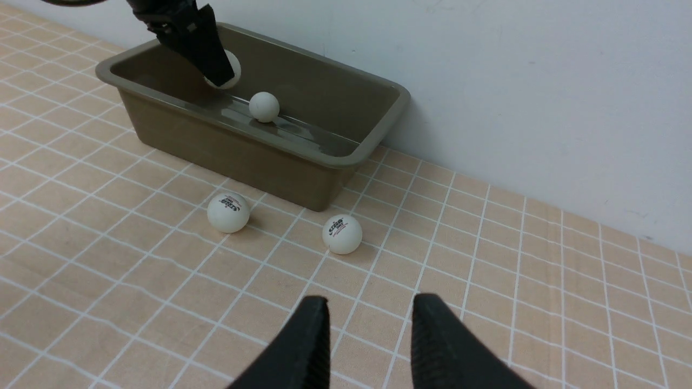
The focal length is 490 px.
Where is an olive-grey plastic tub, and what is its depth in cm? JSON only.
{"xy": [296, 155], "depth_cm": 46.9}
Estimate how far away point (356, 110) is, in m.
0.653
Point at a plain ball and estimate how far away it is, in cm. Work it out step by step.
Position in the image: (227, 209)
Endpoints: (207, 212), (249, 212)
Apparent span = 249 − 207 = 42 px
Real span ≈ 3.9 cm
Depth = focal length × real span / apparent span = 490 × 3.9 / 42 = 45.5 cm
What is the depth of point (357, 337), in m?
0.422
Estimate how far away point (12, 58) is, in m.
0.671
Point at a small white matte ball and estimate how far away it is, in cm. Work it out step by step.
Position in the image: (342, 231)
Endpoints: (342, 214), (342, 254)
Apparent span = 254 − 214 = 40 px
Real span ≈ 3.9 cm
Depth = focal length × real span / apparent span = 490 × 3.9 / 40 = 47.8 cm
